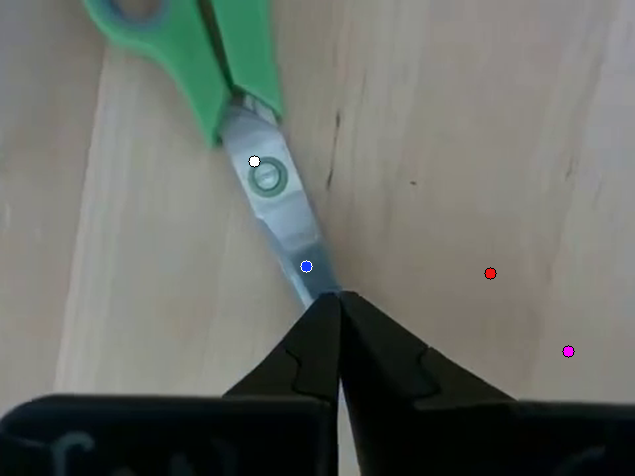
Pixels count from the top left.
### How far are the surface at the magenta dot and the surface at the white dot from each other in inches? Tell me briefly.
Approximately 4.1 inches.

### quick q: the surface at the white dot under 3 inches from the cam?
no

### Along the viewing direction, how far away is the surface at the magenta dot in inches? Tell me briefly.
4.9 inches.

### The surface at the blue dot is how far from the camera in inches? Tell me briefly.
Roughly 4.8 inches.

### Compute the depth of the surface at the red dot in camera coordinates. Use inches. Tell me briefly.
Looks like 4.9 inches.

